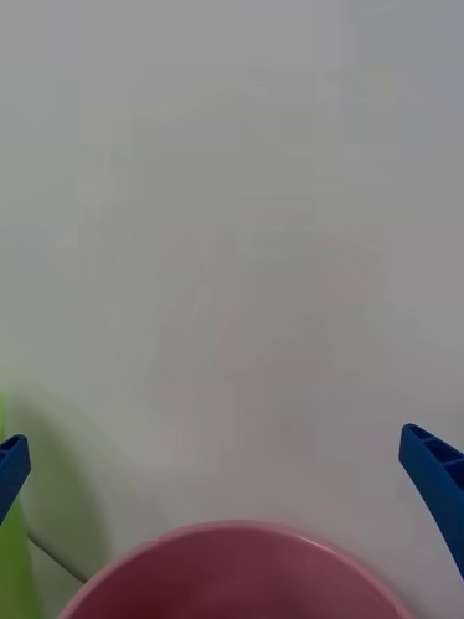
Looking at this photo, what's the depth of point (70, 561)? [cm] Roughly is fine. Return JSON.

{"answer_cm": 46}

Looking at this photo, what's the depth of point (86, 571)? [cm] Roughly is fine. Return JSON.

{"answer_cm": 45}

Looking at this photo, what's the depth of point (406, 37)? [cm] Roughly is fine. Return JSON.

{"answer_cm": 16}

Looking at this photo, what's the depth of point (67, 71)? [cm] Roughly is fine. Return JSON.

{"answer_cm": 24}

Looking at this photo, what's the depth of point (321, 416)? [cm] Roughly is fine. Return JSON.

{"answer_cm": 23}

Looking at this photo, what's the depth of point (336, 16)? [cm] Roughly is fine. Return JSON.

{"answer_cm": 17}

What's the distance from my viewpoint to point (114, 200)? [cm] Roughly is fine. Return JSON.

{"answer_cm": 26}

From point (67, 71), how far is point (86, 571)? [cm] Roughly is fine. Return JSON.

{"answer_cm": 42}

